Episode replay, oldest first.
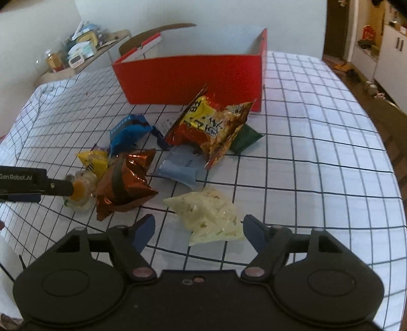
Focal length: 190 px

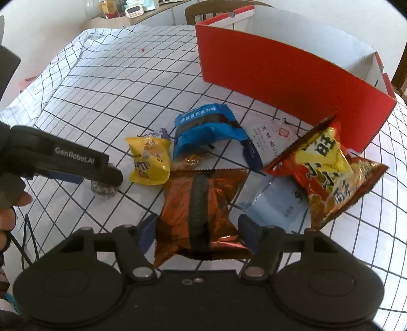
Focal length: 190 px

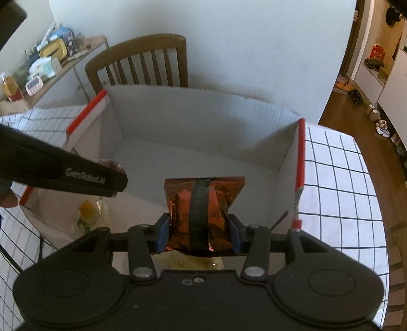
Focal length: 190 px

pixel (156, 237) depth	3.6 inches
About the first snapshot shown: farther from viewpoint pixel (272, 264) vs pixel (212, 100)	pixel (212, 100)
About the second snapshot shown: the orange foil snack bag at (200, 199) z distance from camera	5.8 inches
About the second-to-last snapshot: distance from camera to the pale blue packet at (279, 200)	6.7 inches
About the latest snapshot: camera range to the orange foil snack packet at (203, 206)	5.2 inches
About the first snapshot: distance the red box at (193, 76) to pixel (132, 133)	5.3 inches
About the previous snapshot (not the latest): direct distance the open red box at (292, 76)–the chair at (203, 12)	32.4 inches
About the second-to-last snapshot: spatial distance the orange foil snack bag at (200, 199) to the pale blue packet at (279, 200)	3.1 inches
